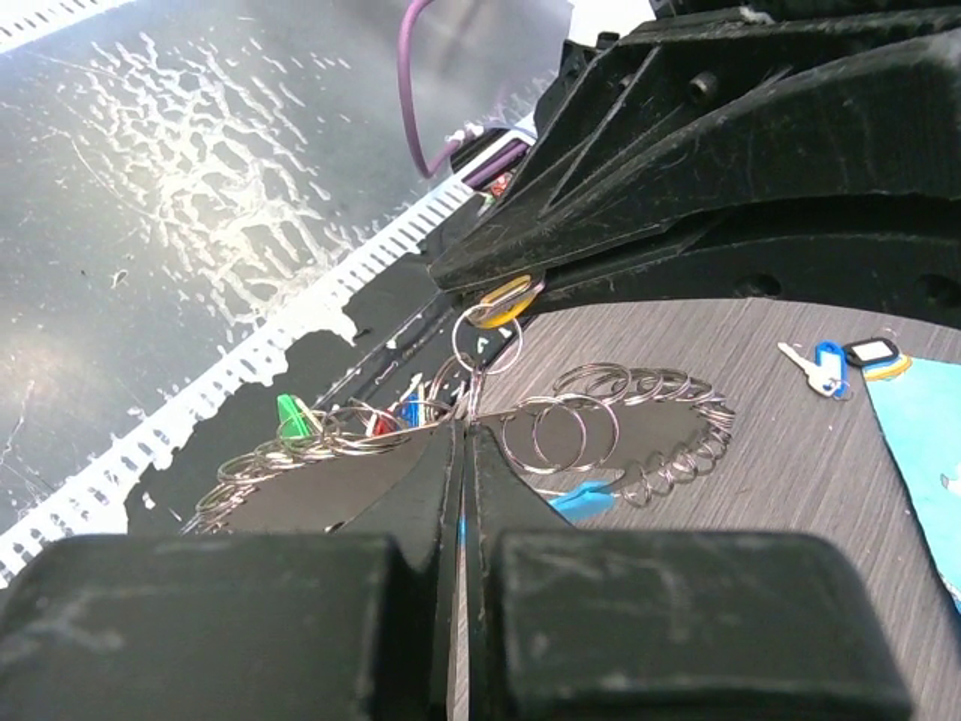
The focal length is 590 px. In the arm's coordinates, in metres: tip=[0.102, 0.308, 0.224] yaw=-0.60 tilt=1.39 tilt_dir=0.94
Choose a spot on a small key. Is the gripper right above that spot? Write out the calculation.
Small key: pixel (822, 383)
Where the gripper would land: (390, 581)
Gap right in the picture ~ 0.314 m
Gap up in the picture ~ 0.150 m
Picture right, in the arm's axes = (cos(yaw), sin(yaw)) = (cos(-0.60), sin(-0.60)) = (0.825, -0.565)
Picture up, in the arm's axes = (-sin(yaw), cos(yaw)) = (0.565, 0.825)
Move = gap right * picture right + gap up * picture up = 0.314 * (0.825, -0.565) + 0.150 * (0.565, 0.825) = (0.344, -0.054) m
New position = tip + move = (0.102, 0.308) + (0.344, -0.054) = (0.446, 0.254) m
Distance to move = sqrt(0.344**2 + (-0.054)**2) = 0.348 m
Lined up (within 0.02 m)? 0.348 >= 0.02, so no
